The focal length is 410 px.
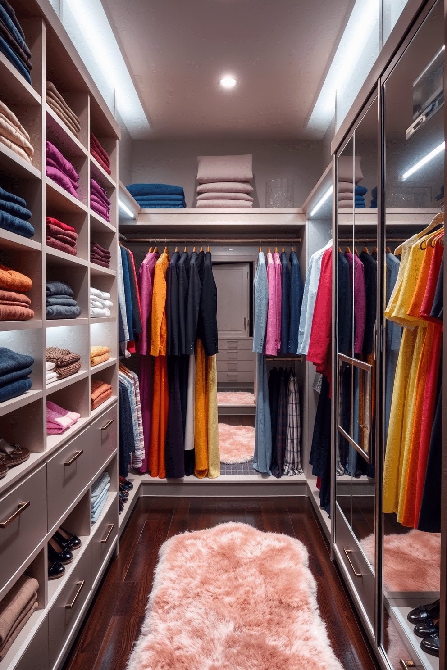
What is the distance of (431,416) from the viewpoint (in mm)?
1122

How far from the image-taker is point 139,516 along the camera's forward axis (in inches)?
108

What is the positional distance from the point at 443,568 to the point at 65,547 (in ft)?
4.45

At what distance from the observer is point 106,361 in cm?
214

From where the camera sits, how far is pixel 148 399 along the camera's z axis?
311 cm

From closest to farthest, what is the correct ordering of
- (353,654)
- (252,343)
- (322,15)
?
(353,654) → (322,15) → (252,343)

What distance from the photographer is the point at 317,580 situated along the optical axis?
2033 millimetres

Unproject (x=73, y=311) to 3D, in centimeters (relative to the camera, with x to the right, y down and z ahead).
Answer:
(-61, -10, 167)

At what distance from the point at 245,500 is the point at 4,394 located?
89.3 inches

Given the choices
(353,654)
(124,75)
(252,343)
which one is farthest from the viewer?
(252,343)

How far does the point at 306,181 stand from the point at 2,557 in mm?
3241

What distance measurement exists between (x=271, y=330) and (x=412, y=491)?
5.89 ft

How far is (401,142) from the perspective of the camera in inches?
52.3

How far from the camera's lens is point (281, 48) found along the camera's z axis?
88.9 inches

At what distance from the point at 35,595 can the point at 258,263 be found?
2.37 m

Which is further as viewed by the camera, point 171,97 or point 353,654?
point 171,97

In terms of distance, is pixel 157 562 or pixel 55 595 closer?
pixel 55 595

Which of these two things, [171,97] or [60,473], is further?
[171,97]

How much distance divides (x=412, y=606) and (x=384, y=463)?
44cm

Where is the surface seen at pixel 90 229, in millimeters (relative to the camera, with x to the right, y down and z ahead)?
(-693, -548, 2148)

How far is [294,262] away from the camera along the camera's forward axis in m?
3.01

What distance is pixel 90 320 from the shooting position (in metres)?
1.86

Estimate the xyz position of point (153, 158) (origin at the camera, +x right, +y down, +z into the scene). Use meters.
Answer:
(-0.57, -1.45, 3.39)
